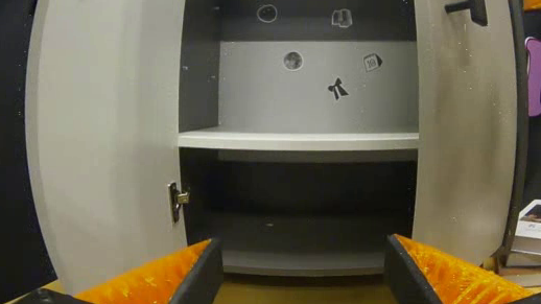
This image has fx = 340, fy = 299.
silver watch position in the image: Not found.
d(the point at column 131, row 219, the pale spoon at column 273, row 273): No pale spoon in this image.
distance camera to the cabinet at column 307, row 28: 635 mm.
